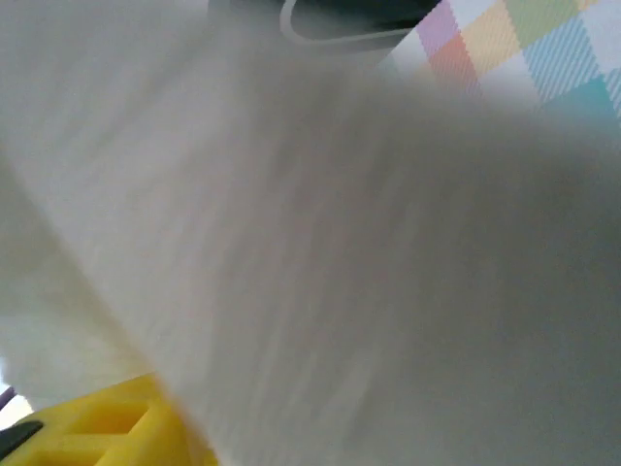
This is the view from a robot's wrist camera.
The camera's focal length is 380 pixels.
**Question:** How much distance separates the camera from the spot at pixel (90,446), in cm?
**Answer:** 5.8

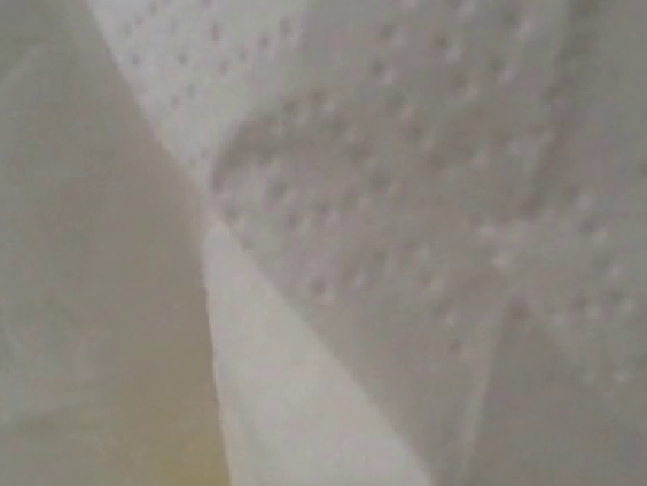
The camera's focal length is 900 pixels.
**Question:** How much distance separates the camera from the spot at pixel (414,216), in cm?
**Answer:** 5.2

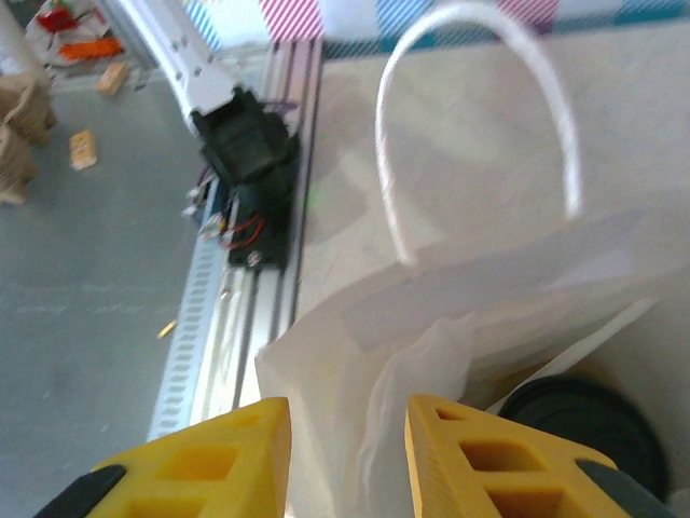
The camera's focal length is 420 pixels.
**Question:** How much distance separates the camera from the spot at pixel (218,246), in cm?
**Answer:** 51.1

